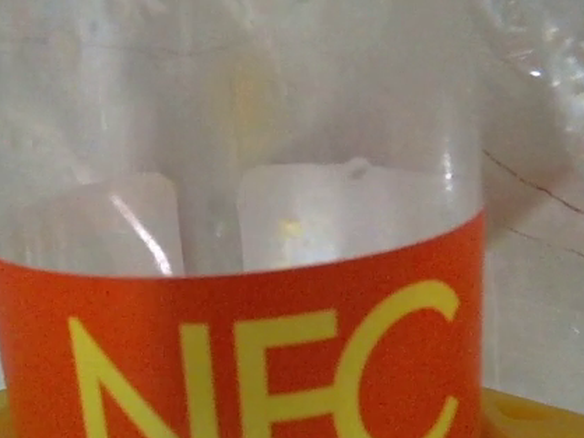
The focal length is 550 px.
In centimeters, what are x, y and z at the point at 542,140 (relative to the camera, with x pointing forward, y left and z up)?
(9.6, -4.1, 1.3)

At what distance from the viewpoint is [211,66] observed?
8.9cm

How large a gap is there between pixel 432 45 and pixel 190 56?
0.039m

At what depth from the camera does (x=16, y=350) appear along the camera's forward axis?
5.9 cm

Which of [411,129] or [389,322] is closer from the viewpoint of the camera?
[389,322]

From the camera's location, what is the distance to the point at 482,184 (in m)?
0.098

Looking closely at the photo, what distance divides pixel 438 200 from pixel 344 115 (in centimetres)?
2.1

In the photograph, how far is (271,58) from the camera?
3.51 inches

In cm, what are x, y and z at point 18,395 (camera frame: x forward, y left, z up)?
(6.1, 3.2, -2.1)

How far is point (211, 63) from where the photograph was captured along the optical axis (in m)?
0.089

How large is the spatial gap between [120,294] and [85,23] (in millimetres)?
59

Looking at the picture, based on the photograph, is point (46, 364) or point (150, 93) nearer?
point (46, 364)

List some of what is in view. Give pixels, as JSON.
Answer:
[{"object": "orange-labelled NFC bottle", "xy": [234, 151]}]

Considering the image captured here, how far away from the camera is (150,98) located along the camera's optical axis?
0.296ft

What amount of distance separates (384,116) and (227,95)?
2.6 centimetres

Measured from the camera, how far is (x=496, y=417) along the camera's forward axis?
3.18 inches

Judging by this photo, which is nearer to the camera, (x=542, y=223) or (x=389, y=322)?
(x=389, y=322)

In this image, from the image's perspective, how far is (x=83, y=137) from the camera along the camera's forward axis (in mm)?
92
